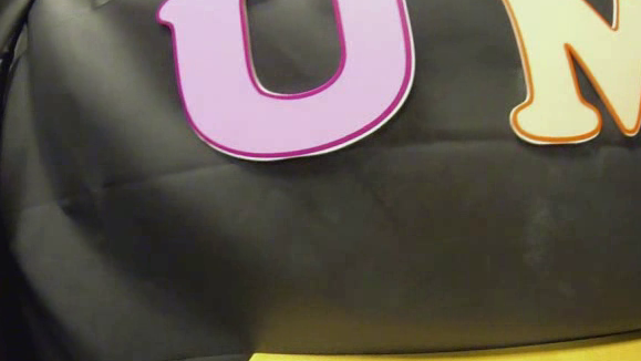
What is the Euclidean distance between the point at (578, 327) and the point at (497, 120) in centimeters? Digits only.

20.3

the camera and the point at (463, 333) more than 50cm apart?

No

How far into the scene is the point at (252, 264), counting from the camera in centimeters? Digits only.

26.8

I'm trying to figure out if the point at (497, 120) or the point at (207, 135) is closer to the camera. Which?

point at (497, 120)

